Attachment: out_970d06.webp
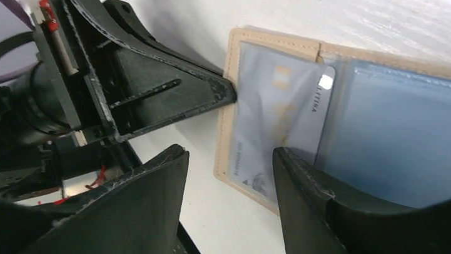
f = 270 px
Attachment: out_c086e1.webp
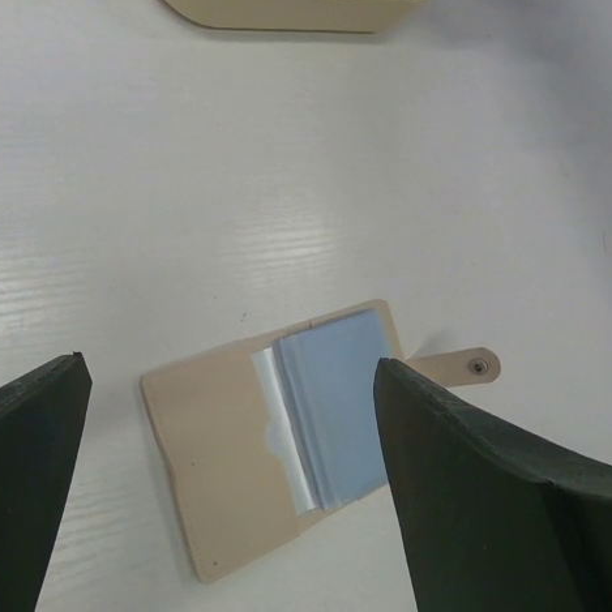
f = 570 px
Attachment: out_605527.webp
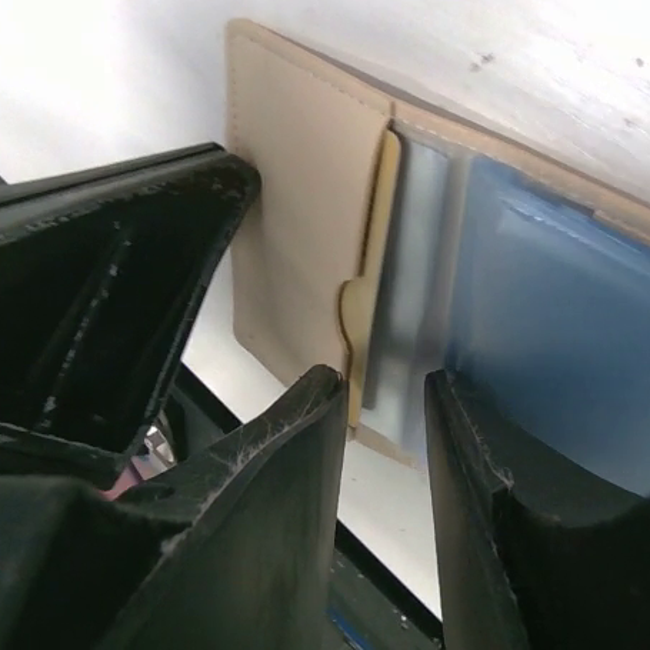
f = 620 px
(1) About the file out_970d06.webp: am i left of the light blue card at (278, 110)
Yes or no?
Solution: yes
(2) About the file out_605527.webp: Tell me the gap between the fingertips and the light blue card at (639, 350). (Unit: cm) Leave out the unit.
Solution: 6.1
